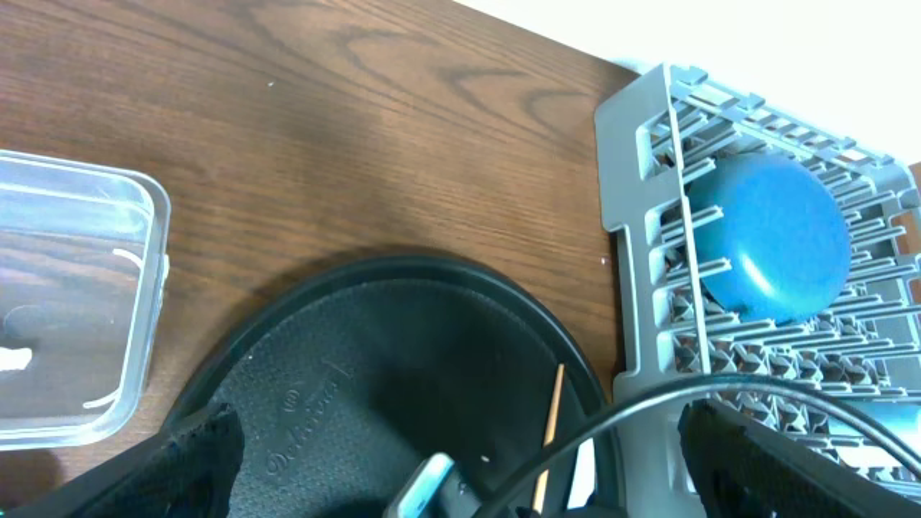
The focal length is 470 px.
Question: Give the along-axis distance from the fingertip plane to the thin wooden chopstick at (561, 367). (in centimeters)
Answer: 27.0

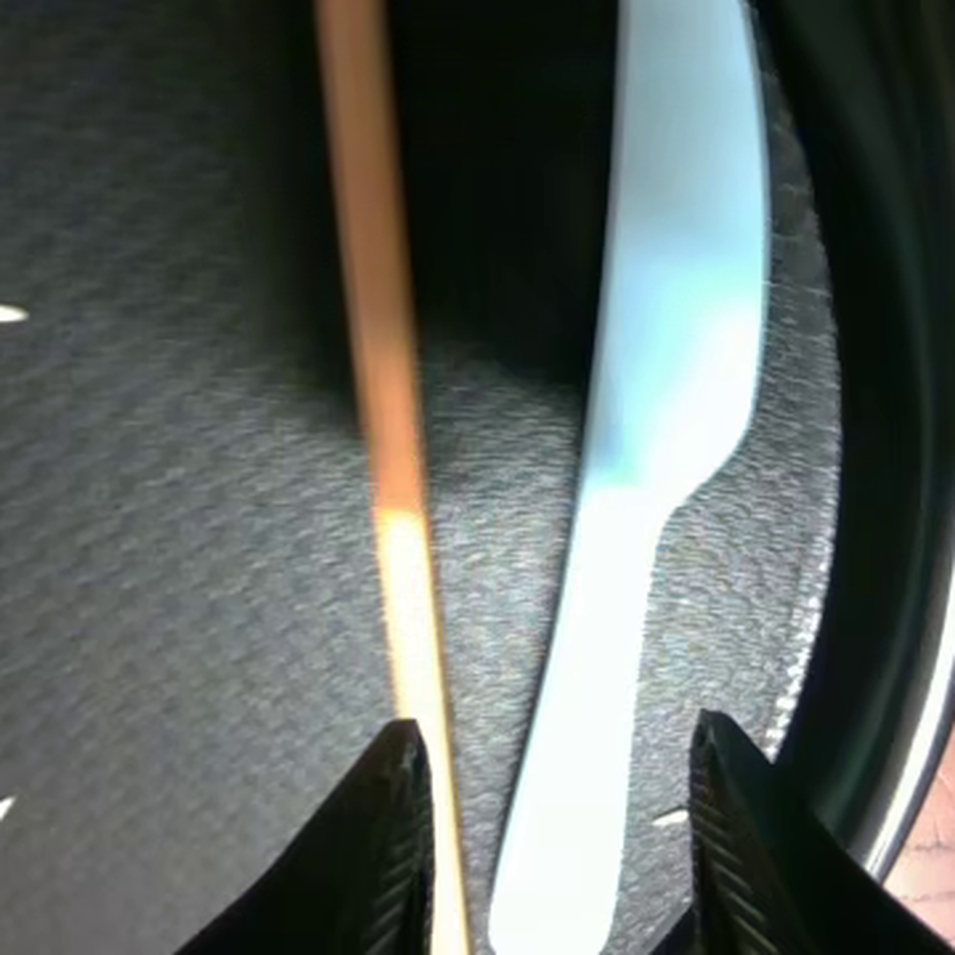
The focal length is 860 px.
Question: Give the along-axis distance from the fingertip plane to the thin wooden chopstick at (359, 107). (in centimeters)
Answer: 4.8

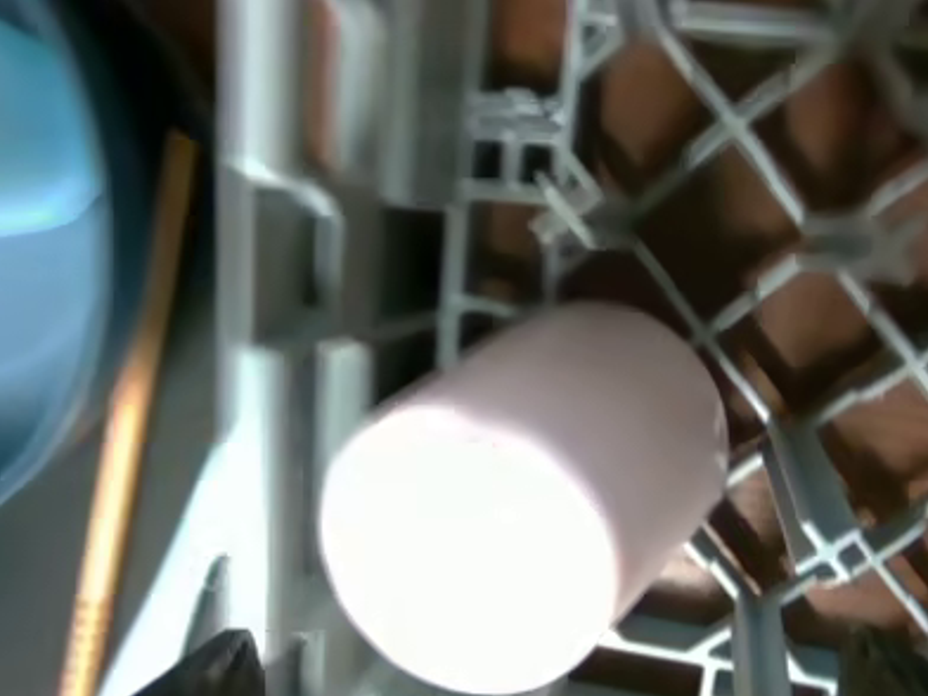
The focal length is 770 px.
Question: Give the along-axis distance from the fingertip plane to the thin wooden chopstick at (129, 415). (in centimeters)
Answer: 16.0

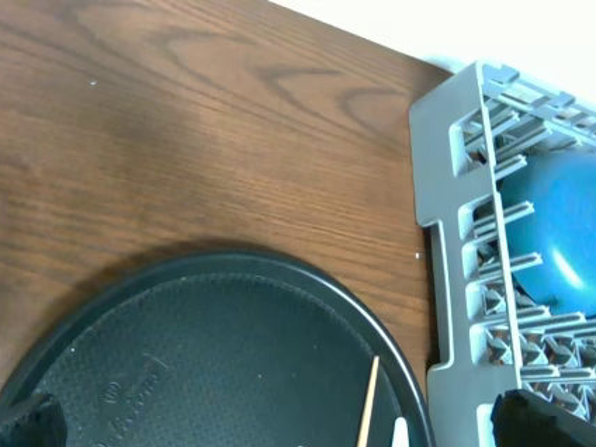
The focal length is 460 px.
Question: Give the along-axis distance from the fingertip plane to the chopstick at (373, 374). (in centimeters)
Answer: 26.0

